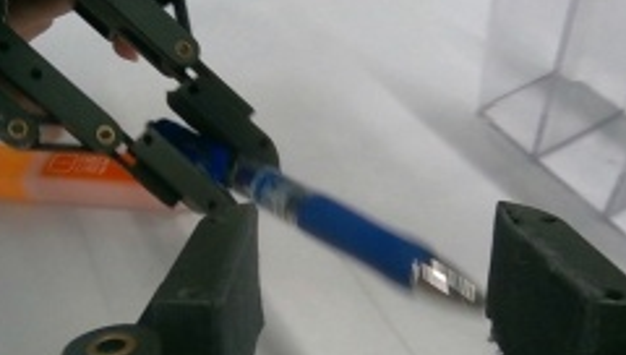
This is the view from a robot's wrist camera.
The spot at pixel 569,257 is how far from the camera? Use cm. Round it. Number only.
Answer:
8
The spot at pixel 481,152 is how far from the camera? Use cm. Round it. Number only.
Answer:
26
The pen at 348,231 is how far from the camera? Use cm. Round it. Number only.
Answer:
14
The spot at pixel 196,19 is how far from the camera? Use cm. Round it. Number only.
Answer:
37
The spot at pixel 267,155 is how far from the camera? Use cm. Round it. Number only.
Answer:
18
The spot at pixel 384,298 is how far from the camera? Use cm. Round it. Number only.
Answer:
22
